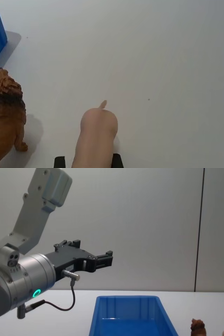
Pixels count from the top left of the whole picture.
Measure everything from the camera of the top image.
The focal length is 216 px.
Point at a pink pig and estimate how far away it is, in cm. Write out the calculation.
Position in the image: (95, 135)
Edges: (75, 150), (111, 161)
Size in the image = sqrt((111 - 75)**2 + (161 - 150)**2) = 38 px
Real size ~ 2.8 cm
Depth = focal length * real size / size in the image = 216 * 2.8 / 38 = 15.9 cm
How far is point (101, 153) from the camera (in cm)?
15.9
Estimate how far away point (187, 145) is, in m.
0.196
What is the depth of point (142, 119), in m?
0.214
